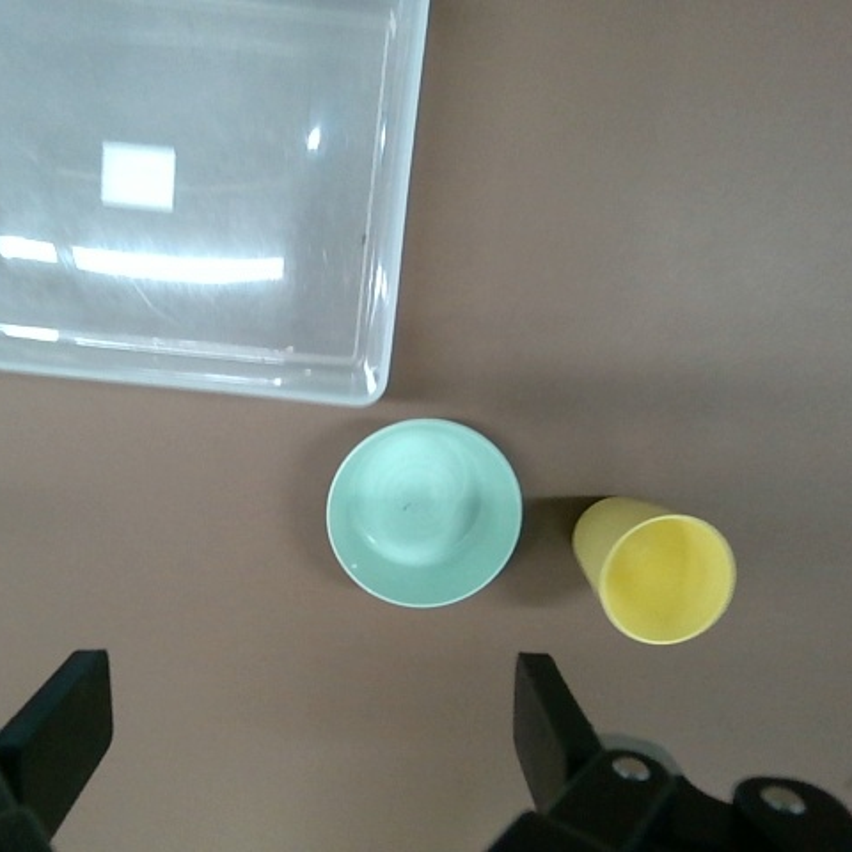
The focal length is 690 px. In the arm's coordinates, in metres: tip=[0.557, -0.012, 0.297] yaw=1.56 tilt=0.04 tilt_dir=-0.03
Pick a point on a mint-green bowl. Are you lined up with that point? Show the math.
Mint-green bowl: at (426, 501)
Going straight down, the gripper lands at: (339, 477)
Offset right in the image ≈ 0.058 m
Offset up in the image ≈ -0.023 m
Image right, in the arm's axes = (cos(yaw), sin(yaw)) = (cos(1.56), sin(1.56)) = (0.011, 1.000)
Image up, in the arm's axes = (-sin(yaw), cos(yaw)) = (-1.000, 0.011)
Move = offset right × image right + offset up × image up = 0.058 × (0.011, 1.000) + (-0.023) × (-1.000, 0.011) = (0.024, 0.058) m
Target = tip + move = (0.557, -0.012) + (0.024, 0.058) = (0.581, 0.046) m
Distance to move = √(0.024² + 0.058²) = 0.063 m
Lined up (within 0.02 m)? 0.063 ≥ 0.02, so no
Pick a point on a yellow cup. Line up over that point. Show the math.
Yellow cup: at (659, 567)
Going straight down, the gripper lands at: (339, 477)
Offset right in the image ≈ 0.210 m
Offset up in the image ≈ -0.067 m
Image right, in the arm's axes = (cos(yaw), sin(yaw)) = (cos(1.56), sin(1.56)) = (0.011, 1.000)
Image up, in the arm's axes = (-sin(yaw), cos(yaw)) = (-1.000, 0.011)
Move = offset right × image right + offset up × image up = 0.210 × (0.011, 1.000) + (-0.067) × (-1.000, 0.011) = (0.069, 0.209) m
Target = tip + move = (0.557, -0.012) + (0.069, 0.209) = (0.626, 0.197) m
Distance to move = √(0.069² + 0.209²) = 0.220 m
Lined up before the move (within 0.02 m)? 0.220 ≥ 0.02, so no
